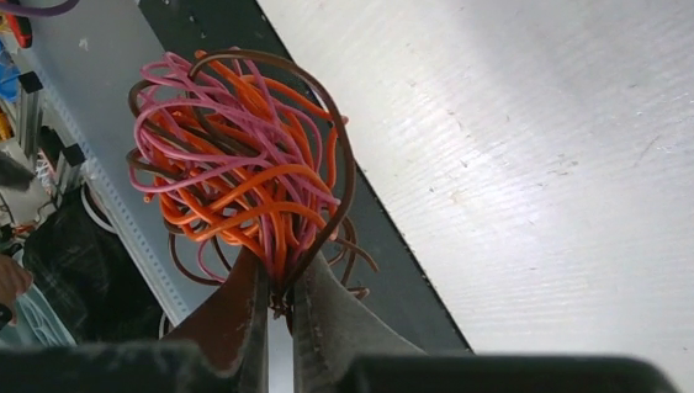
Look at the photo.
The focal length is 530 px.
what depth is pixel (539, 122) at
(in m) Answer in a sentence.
The camera sees pixel (539, 122) at a depth of 0.234 metres.
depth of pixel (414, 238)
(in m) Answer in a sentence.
From the lens, pixel (414, 238) is about 0.322 metres away.
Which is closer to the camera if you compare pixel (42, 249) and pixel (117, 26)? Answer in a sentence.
Looking at pixel (42, 249) and pixel (117, 26), what sits nearer the lens is pixel (117, 26).
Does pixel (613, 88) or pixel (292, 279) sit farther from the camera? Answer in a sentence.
Given pixel (613, 88) and pixel (292, 279), the farther one from the lens is pixel (613, 88).
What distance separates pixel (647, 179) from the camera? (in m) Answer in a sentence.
Judging by eye, pixel (647, 179) is 0.216 metres from the camera.
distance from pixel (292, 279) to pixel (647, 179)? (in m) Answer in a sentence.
The distance separating pixel (292, 279) and pixel (647, 179) is roughly 0.167 metres.
